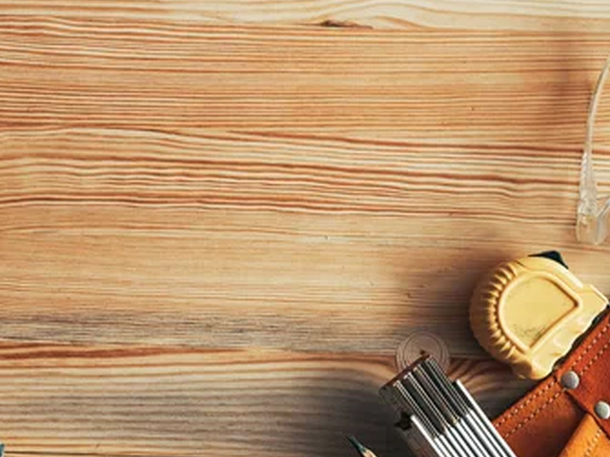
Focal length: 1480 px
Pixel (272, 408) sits 0.860 meters from the camera.
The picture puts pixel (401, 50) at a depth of 0.868 meters.
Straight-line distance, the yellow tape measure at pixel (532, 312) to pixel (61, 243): 0.271 meters.
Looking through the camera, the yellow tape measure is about 0.838 meters away.
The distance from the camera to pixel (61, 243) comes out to 0.861 meters.
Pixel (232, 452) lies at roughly 0.858 meters from the camera.
